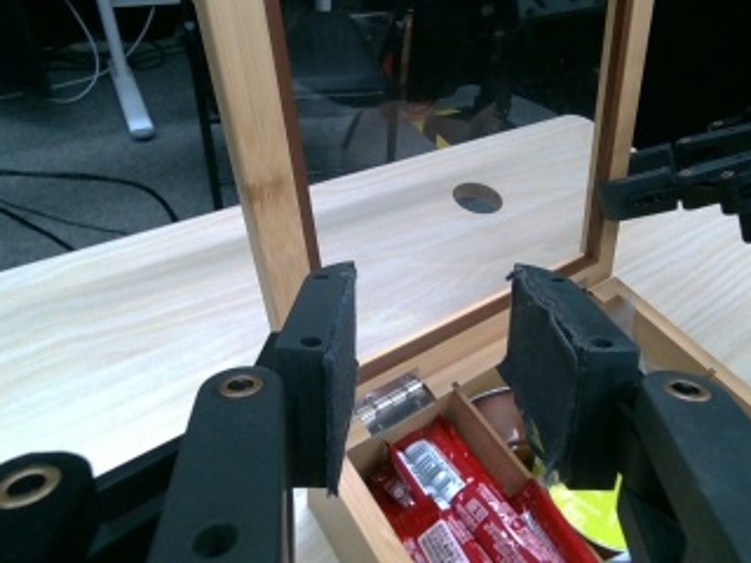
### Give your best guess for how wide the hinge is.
1.8 cm

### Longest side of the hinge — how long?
3.6 cm

